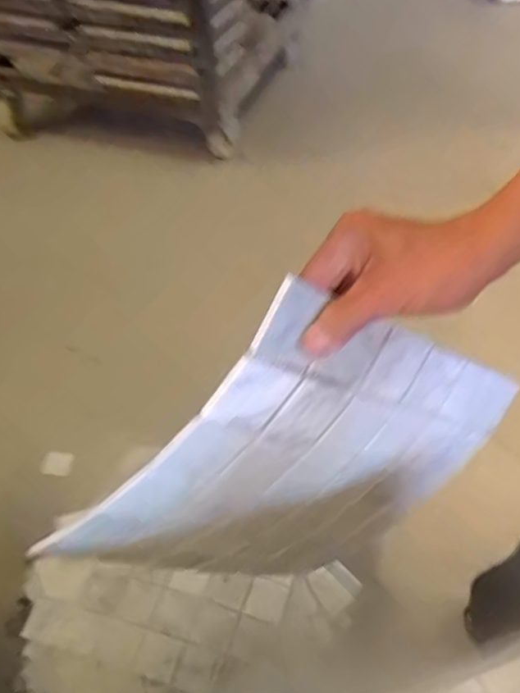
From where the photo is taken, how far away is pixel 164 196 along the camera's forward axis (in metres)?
1.77

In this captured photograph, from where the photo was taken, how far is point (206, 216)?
5.995ft

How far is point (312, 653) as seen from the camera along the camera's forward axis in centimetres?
78.1

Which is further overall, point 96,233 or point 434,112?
point 434,112

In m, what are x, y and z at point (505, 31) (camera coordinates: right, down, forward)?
(0.782, -1.004, 2.033)

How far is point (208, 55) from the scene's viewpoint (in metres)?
1.43

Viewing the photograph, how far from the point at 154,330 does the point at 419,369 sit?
1439 mm

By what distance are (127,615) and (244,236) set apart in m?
1.27

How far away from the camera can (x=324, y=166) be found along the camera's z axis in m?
1.97

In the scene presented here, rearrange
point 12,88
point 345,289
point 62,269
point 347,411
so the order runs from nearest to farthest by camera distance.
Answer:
1. point 345,289
2. point 347,411
3. point 62,269
4. point 12,88

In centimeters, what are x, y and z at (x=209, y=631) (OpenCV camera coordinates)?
(-5.8, 33.0, 76.9)

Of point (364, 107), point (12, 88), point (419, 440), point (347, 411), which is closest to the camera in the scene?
point (347, 411)

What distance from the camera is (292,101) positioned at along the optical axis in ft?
6.09

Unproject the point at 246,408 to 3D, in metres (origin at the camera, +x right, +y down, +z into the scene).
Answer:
(-0.008, 0.037, 0.395)

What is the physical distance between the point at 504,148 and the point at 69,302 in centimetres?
148.1

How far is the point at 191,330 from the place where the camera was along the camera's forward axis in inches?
76.25

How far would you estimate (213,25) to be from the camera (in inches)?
56.98

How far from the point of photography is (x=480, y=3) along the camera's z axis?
2.03 metres

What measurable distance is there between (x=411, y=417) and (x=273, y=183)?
1481 mm

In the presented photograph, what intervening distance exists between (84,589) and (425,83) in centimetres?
182.7

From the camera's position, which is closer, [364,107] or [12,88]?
[12,88]

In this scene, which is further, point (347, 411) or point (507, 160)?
point (507, 160)

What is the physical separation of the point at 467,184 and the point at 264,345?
1998mm
